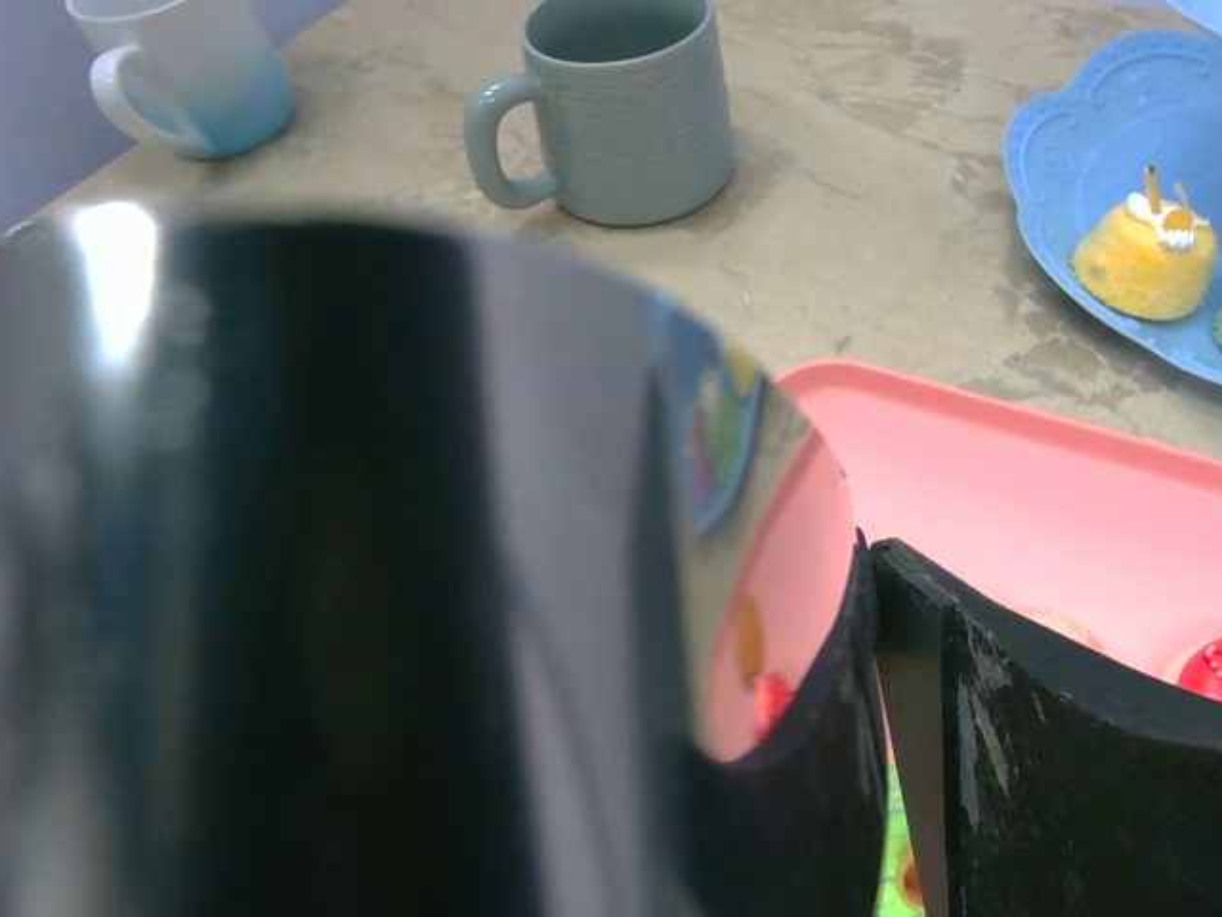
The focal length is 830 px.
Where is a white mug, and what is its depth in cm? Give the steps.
Position in the image: (191, 85)
Endpoints: (90, 79), (287, 79)
Size in the image = 287 − 90 = 197 px
Physical size ≈ 11.0 cm
Distance from the camera = focal length × physical size ÷ size in the image = 830 × 11.0 ÷ 197 = 46.3 cm
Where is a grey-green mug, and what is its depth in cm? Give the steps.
Position in the image: (625, 86)
Endpoints: (466, 112), (728, 112)
Size in the image = 728 − 466 = 262 px
Physical size ≈ 12.4 cm
Distance from the camera = focal length × physical size ÷ size in the image = 830 × 12.4 ÷ 262 = 39.3 cm
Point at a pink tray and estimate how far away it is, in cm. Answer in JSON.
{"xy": [1114, 530], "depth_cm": 29.8}
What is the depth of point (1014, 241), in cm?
39.2
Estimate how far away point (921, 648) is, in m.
0.102
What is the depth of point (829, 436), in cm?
33.5
